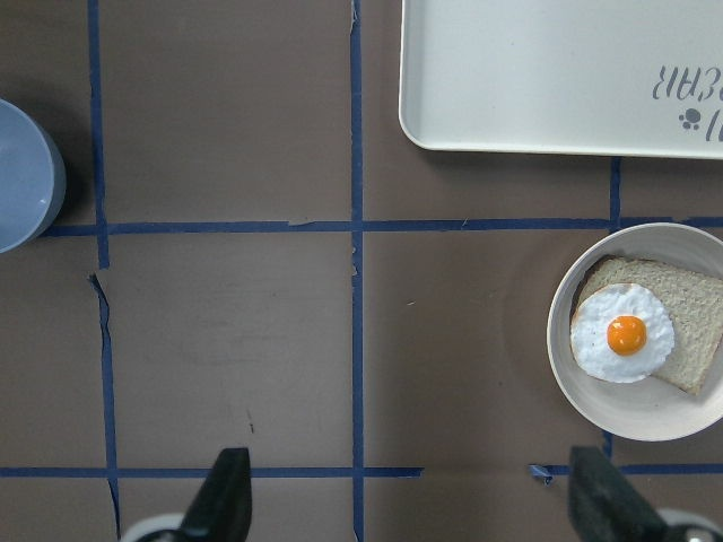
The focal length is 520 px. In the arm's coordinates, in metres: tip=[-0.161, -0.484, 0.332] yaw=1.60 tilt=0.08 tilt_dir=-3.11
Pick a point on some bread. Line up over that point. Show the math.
Bread: at (691, 296)
Where the gripper would land: (380, 322)
Error right in the picture ≈ 0.284 m
Error up in the picture ≈ 0.022 m
Picture right, in the arm's axes = (cos(yaw), sin(yaw)) = (cos(1.60), sin(1.60)) = (-0.029, 1.000)
Picture up, in the arm's axes = (-sin(yaw), cos(yaw)) = (-1.000, -0.029)
Move = error right · picture right + error up · picture up = 0.284 · (-0.029, 1.000) + 0.022 · (-1.000, -0.029) = (-0.030, 0.283) m
Target = tip + move = (-0.161, -0.484) + (-0.030, 0.283) = (-0.191, -0.201) m
Length of the move = √((-0.030)² + 0.283²) = 0.285 m
Lined up already (within 0.02 m)? 0.285 ≥ 0.02, so no
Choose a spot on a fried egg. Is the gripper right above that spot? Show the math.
Fried egg: at (621, 328)
Where the gripper would land: (380, 322)
Error right in the picture ≈ 0.213 m
Error up in the picture ≈ -0.004 m
Picture right, in the arm's axes = (cos(yaw), sin(yaw)) = (cos(1.60), sin(1.60)) = (-0.029, 1.000)
Picture up, in the arm's axes = (-sin(yaw), cos(yaw)) = (-1.000, -0.029)
Move = error right · picture right + error up · picture up = 0.213 · (-0.029, 1.000) + (-0.004) · (-1.000, -0.029) = (-0.002, 0.213) m
Target = tip + move = (-0.161, -0.484) + (-0.002, 0.213) = (-0.163, -0.271) m
Length of the move = √((-0.002)² + 0.213²) = 0.213 m
Lined up (within 0.02 m)? 0.213 ≥ 0.02, so no
